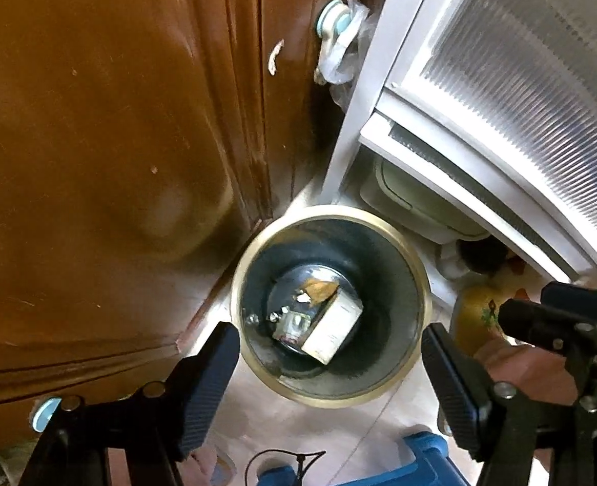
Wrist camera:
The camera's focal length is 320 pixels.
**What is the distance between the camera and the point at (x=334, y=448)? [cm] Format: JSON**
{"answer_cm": 46.6}

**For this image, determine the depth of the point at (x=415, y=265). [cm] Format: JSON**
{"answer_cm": 32.8}

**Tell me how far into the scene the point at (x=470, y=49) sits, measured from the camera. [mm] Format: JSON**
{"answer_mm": 130}

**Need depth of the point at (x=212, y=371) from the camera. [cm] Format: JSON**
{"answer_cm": 8.6}

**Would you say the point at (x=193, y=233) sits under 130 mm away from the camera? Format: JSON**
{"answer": false}

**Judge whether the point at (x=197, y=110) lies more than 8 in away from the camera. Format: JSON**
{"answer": false}

